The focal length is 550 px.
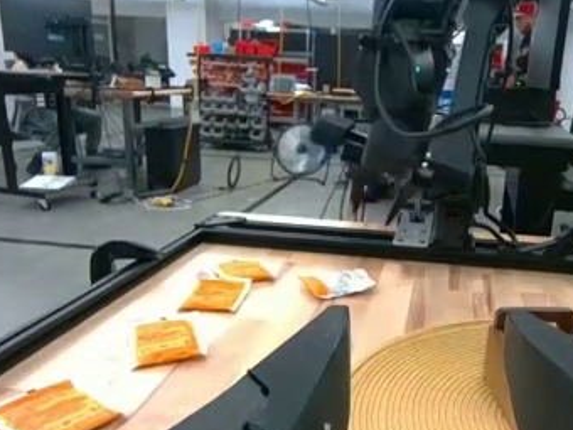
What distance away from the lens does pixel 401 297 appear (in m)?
0.62

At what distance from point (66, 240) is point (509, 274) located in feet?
9.55

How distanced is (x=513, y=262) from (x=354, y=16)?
454.2cm

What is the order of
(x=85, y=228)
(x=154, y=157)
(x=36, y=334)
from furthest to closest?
(x=154, y=157) > (x=85, y=228) > (x=36, y=334)

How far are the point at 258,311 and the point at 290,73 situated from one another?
14.479ft

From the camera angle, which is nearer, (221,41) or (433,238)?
(433,238)

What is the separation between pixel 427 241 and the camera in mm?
744

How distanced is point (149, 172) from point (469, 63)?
11.733 feet

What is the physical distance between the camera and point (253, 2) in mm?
4976

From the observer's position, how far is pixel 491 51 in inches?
26.72

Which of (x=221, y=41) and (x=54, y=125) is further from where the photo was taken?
(x=221, y=41)

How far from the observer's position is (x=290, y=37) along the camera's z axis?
15.899 feet

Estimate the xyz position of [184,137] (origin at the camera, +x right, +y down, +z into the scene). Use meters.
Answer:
(-0.698, -0.546, 4.085)

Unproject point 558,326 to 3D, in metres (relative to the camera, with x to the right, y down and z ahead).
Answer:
(0.240, 0.098, 0.446)

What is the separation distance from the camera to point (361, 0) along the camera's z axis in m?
4.80

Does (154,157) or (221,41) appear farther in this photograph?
(221,41)

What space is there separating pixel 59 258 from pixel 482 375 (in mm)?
2808

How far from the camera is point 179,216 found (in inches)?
140.56

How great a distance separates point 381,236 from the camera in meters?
0.79

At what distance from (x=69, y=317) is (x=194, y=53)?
4598mm

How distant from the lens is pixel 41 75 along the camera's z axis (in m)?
3.95

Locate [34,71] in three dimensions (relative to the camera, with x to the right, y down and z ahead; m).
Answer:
(-1.617, -0.933, 3.948)

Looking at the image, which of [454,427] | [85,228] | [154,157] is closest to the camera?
[454,427]
